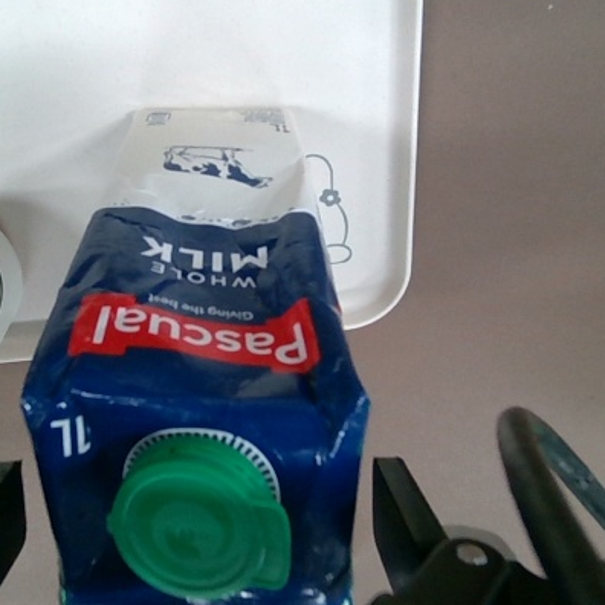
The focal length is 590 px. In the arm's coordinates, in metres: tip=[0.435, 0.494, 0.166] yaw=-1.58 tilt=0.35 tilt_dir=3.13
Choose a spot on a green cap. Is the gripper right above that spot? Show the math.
Green cap: at (197, 524)
Spot straight below the gripper: (212, 227)
Error right in the image ≈ 0.003 m
Error up in the image ≈ 0.028 m (as if seen from straight overhead; perspective puts the point's pixel below the landing spot)
Image right, in the arm's axes = (cos(yaw), sin(yaw)) = (cos(-1.58), sin(-1.58)) = (-0.009, -1.000)
Image up, in the arm's axes = (-sin(yaw), cos(yaw)) = (1.000, -0.009)
Move = error right * image right + error up * image up = 0.003 * (-0.009, -1.000) + 0.028 * (1.000, -0.009) = (0.028, -0.003) m
Target = tip + move = (0.435, 0.494) + (0.028, -0.003) = (0.463, 0.491) m
Distance to move = sqrt(0.028^2 + (-0.003)^2) = 0.028 m
Lined up (within 0.02 m)? 0.028 >= 0.02, so no
